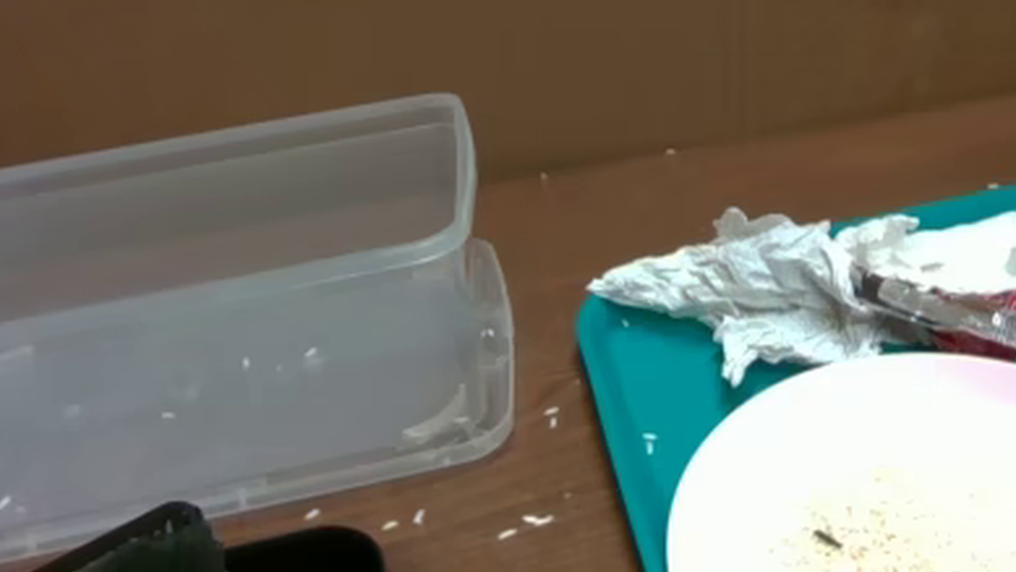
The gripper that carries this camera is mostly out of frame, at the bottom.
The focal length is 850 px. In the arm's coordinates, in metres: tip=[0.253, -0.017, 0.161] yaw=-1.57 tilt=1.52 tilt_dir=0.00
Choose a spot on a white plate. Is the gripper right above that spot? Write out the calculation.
White plate: at (915, 408)
Where the gripper would land: below the picture
Offset right in the picture ≈ 0.099 m
Offset up in the picture ≈ 0.192 m
Picture right, in the arm's axes = (cos(yaw), sin(yaw)) = (cos(-1.57), sin(-1.57)) = (0.001, -1.000)
Picture up, in the arm's axes = (-sin(yaw), cos(yaw)) = (1.000, 0.001)
Move = offset right × picture right + offset up × picture up = 0.099 × (0.001, -1.000) + 0.192 × (1.000, 0.001) = (0.192, -0.099) m
Target = tip + move = (0.253, -0.017) + (0.192, -0.099) = (0.445, -0.116) m
Distance to move = √(0.192² + (-0.099)²) = 0.216 m
Lined up (within 0.02 m)? 0.216 ≥ 0.02, so no
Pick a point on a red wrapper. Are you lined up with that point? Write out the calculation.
Red wrapper: at (978, 325)
Where the gripper would land: below the picture
Offset right in the picture ≈ 0.131 m
Offset up in the picture ≈ 0.219 m
Picture right, in the arm's axes = (cos(yaw), sin(yaw)) = (cos(-1.57), sin(-1.57)) = (0.001, -1.000)
Picture up, in the arm's axes = (-sin(yaw), cos(yaw)) = (1.000, 0.001)
Move = offset right × picture right + offset up × picture up = 0.131 × (0.001, -1.000) + 0.219 × (1.000, 0.001) = (0.219, -0.131) m
Target = tip + move = (0.253, -0.017) + (0.219, -0.131) = (0.472, -0.148) m
Distance to move = √(0.219² + (-0.131)²) = 0.255 m
Lined up (within 0.02 m)? 0.255 ≥ 0.02, so no
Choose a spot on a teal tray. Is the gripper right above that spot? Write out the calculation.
Teal tray: at (664, 395)
Where the gripper would land: below the picture
Offset right in the picture ≈ 0.002 m
Offset up in the picture ≈ 0.233 m
Picture right, in the arm's axes = (cos(yaw), sin(yaw)) = (cos(-1.57), sin(-1.57)) = (0.001, -1.000)
Picture up, in the arm's axes = (-sin(yaw), cos(yaw)) = (1.000, 0.001)
Move = offset right × picture right + offset up × picture up = 0.002 × (0.001, -1.000) + 0.233 × (1.000, 0.001) = (0.233, -0.002) m
Target = tip + move = (0.253, -0.017) + (0.233, -0.002) = (0.486, -0.019) m
Distance to move = √(0.233² + (-0.002)²) = 0.233 m
Lined up (within 0.02 m)? 0.233 ≥ 0.02, so no
